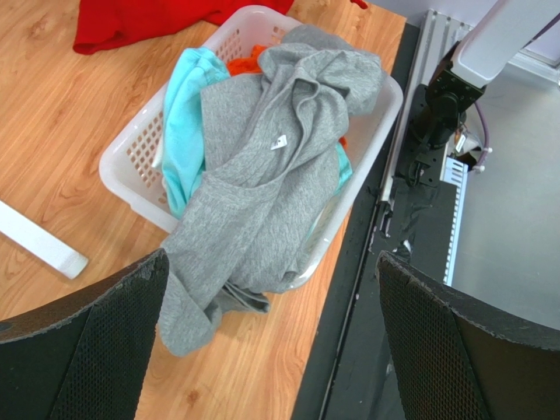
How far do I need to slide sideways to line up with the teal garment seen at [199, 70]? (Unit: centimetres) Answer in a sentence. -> I need to move sideways to line up with the teal garment seen at [199, 70], and the move is 9.0 centimetres to the left.
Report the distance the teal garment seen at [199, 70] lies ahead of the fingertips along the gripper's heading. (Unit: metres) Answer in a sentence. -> Counting only the direction the gripper points, the teal garment seen at [199, 70] is ahead of the jaw tips by 0.338 metres.
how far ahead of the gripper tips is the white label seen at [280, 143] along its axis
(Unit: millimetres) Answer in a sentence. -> The gripper's remaining advance to be level with the white label seen at [280, 143] is 229 millimetres.
